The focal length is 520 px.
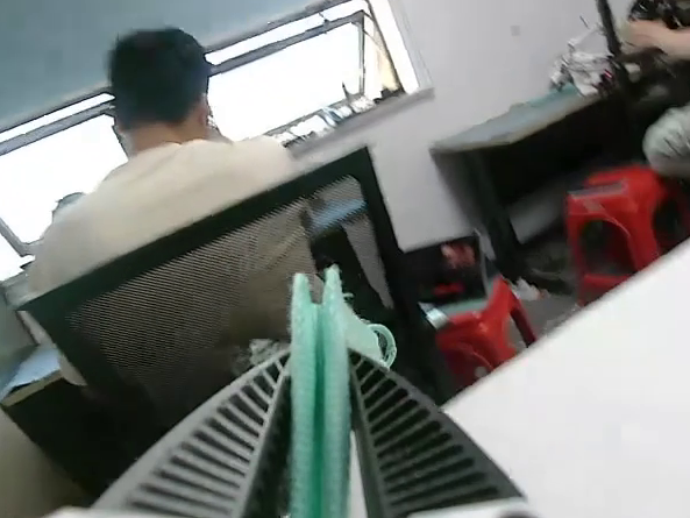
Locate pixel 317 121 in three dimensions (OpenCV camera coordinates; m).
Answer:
(-0.109, -0.534, 2.036)

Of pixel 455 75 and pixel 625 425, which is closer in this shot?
pixel 625 425

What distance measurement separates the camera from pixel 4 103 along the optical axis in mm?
1636

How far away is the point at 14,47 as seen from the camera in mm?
1614

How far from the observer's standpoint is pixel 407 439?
96 mm

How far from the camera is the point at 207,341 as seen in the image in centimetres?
65.8

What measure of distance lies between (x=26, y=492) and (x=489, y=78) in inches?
81.54

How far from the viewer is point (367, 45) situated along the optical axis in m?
2.026

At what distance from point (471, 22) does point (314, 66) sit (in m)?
0.676

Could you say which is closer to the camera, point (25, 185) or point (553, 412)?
point (553, 412)

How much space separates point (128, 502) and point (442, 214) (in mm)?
2220

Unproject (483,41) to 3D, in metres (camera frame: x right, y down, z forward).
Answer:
(0.565, -0.888, 2.148)

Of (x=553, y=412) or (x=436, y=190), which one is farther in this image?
(x=436, y=190)

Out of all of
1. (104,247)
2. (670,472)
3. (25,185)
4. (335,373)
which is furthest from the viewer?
(25,185)

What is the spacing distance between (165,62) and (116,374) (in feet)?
1.389

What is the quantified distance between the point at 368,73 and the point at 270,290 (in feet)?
5.208

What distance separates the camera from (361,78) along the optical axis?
204.2 cm

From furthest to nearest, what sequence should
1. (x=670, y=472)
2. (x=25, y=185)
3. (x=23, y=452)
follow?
(x=25, y=185) → (x=23, y=452) → (x=670, y=472)

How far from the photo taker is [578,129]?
2147 millimetres

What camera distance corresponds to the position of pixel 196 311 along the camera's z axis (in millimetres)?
646

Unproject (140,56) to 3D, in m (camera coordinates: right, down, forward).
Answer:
(-0.282, -0.279, 0.722)

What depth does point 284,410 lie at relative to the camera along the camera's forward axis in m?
0.109

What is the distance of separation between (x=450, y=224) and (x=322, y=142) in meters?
0.655
